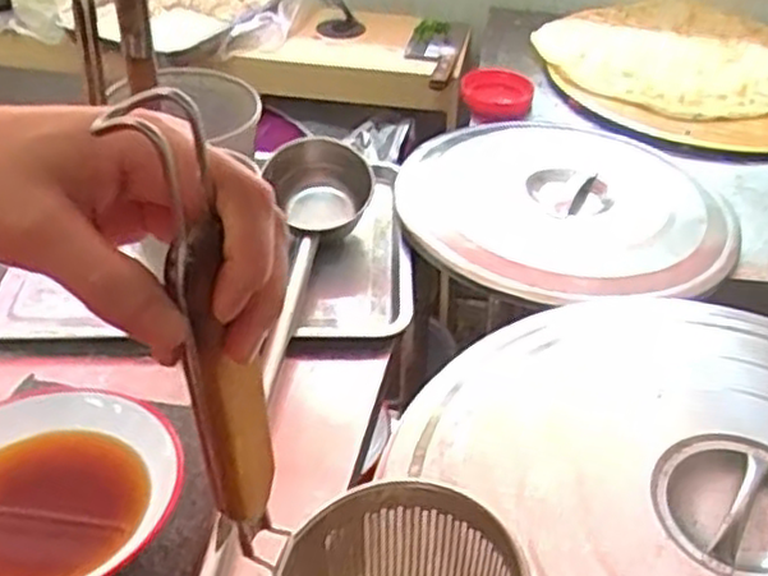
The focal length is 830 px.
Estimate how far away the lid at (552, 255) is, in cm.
101.5
